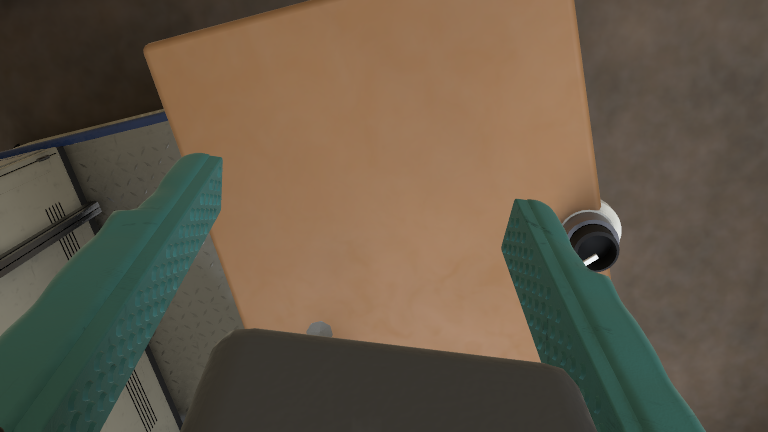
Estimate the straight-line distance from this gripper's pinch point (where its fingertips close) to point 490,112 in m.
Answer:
0.416

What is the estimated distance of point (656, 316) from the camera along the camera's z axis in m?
1.476

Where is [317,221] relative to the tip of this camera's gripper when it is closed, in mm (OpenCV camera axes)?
(-64, 9, 443)

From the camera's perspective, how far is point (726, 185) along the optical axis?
4.429 feet

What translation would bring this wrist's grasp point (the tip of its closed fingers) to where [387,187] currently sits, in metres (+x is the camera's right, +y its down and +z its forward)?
(0.008, -0.025, 0.424)

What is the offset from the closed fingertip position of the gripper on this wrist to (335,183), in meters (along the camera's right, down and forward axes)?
(-0.044, -0.029, 0.427)

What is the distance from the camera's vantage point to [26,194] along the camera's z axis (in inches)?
44.07

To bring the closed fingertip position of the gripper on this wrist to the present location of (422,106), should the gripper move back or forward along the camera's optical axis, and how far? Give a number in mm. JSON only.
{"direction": "forward", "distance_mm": 394}

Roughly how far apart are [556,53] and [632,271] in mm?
1045

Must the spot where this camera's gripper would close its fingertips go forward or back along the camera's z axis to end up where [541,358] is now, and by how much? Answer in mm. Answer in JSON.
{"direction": "back", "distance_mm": 38}

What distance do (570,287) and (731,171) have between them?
1424 mm

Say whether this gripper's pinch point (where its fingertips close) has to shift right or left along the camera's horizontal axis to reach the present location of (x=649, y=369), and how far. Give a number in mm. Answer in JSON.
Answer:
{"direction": "right", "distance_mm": 52}

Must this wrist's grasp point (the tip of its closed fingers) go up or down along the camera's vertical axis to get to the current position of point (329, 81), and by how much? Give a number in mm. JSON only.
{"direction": "up", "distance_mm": 123}

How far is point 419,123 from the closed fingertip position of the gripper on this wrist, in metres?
0.410

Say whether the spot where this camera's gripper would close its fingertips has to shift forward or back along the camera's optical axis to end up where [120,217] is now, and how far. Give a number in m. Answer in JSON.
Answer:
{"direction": "back", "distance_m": 0.045}

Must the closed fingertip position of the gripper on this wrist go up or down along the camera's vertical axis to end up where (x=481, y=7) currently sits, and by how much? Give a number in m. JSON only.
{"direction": "up", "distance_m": 0.182}

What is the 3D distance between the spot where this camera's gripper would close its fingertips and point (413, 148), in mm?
415

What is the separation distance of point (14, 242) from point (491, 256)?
0.897 meters

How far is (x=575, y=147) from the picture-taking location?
1.854 feet

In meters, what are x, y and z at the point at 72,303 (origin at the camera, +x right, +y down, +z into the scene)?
(-0.051, 0.014, 0.097)
